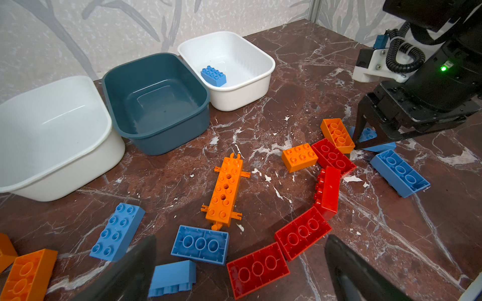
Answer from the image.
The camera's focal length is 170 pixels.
Based on the photo, the length of the upturned red lego is estimated at 6.4 cm.
The estimated depth of the upturned red lego from the camera is 19.0 cm.
